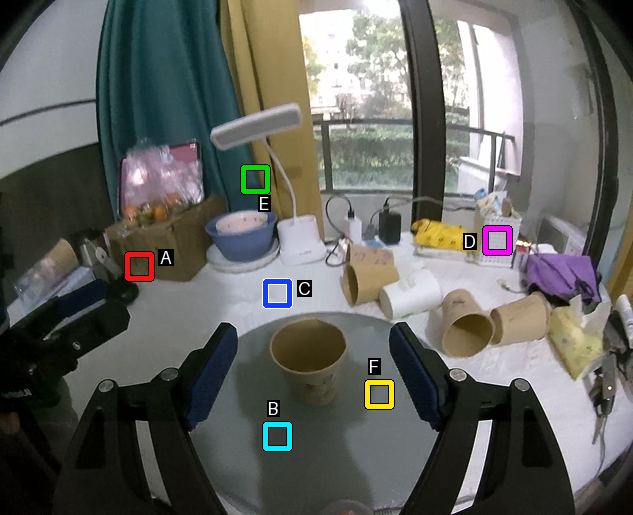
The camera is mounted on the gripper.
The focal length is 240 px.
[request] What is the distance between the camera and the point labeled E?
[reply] It's roughly 54.1 cm from the lens.
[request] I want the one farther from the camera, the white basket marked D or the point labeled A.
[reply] The point labeled A, it's more distant.
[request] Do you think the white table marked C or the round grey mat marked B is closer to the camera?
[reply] The round grey mat is closest.
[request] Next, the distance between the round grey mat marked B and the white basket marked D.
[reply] I'd say 52.1 cm.
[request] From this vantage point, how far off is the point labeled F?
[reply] Roughly 24.1 cm from the viewpoint.
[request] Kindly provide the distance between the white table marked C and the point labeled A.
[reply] Roughly 36.5 cm.
